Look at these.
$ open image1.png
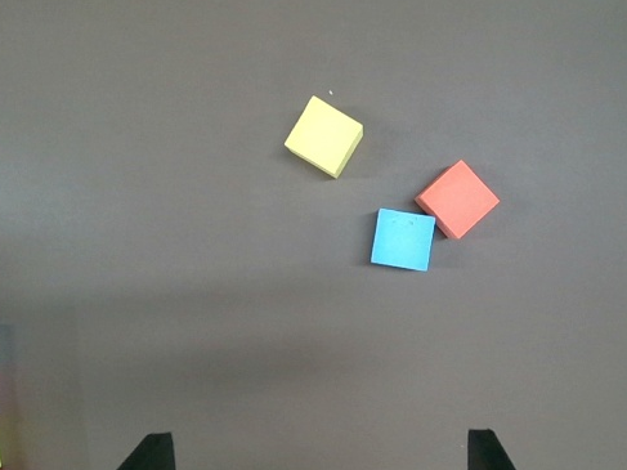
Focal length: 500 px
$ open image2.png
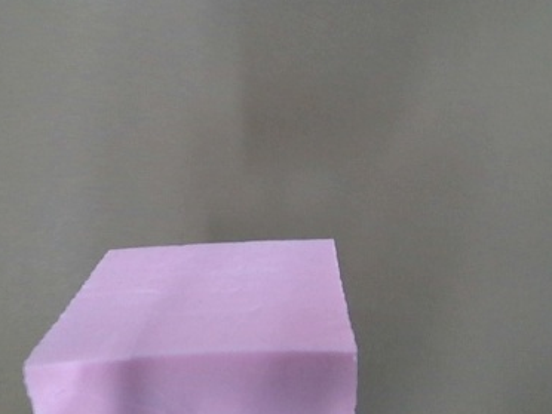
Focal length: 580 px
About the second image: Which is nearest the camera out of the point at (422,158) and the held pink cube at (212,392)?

The held pink cube at (212,392) is in front.

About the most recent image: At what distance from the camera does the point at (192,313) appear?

About 11.6cm.

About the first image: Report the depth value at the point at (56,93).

The depth is 62.3cm.

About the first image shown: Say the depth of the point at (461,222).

Its depth is about 51.8cm.

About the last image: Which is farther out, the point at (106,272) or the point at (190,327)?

The point at (106,272).

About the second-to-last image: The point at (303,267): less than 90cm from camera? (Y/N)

Y

